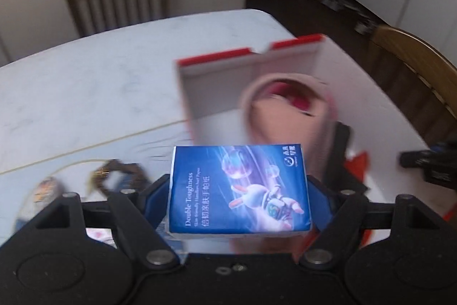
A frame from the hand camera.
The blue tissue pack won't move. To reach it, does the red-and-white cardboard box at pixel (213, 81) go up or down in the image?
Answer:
down
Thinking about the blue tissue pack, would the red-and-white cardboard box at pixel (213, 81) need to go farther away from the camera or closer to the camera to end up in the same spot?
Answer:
closer
